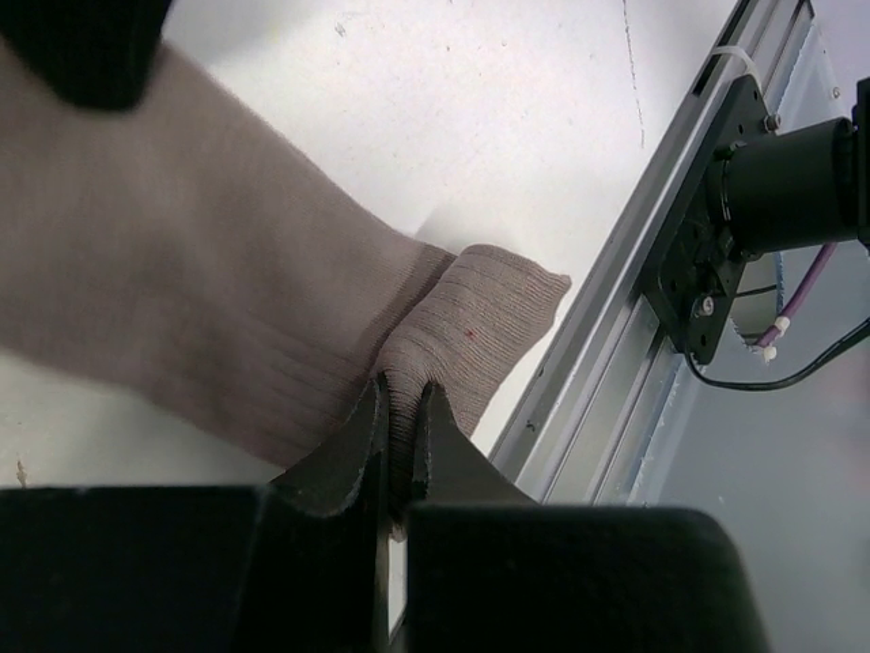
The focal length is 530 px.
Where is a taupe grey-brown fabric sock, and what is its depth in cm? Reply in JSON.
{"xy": [185, 264], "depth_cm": 12.6}
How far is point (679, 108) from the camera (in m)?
0.306
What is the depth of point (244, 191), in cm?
13.7
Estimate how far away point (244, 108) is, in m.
0.143
